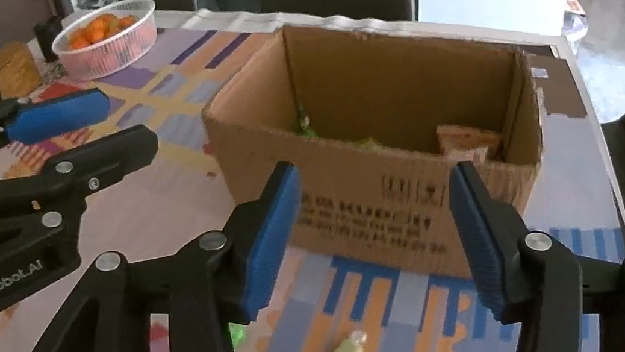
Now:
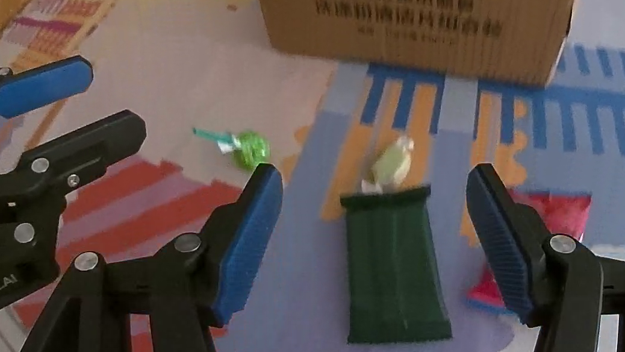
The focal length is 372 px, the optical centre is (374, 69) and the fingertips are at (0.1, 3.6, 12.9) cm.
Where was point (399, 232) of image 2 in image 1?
out of view
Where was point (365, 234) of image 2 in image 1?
out of view
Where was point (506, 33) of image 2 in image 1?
[450, 251]
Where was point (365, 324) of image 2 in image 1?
out of view
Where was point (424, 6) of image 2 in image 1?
[377, 230]
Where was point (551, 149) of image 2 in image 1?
[488, 338]
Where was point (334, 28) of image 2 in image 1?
[300, 229]
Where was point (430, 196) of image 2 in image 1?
out of view
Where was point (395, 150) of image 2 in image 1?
[351, 342]
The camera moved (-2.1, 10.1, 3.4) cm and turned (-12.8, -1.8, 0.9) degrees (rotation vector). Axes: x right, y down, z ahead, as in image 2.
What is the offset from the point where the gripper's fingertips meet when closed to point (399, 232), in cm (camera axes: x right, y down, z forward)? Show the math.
Same point in image 1: out of view, so can't triangulate
Depth by eye ≈ 19.0 cm
Right of the camera ≈ 1.4 cm
Down from the camera ≈ 8.9 cm
Offset = (right, down, depth) - fingertips = (1.4, 8.9, 19.0) - (0.1, 3.6, 12.9) = (1.3, 5.3, 6.1) cm
If I closed now, would that point be between the fingertips? no
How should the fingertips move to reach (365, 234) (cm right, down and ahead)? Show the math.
Same point in image 1: out of view, so can't triangulate
Depth by eye ≈ 19.1 cm
Right of the camera ≈ -0.5 cm
Down from the camera ≈ 9.1 cm
Offset = (right, down, depth) - fingertips = (-0.5, 9.1, 19.1) - (0.1, 3.6, 12.9) = (-0.6, 5.5, 6.2) cm
If I closed now, would that point be between the fingertips? no
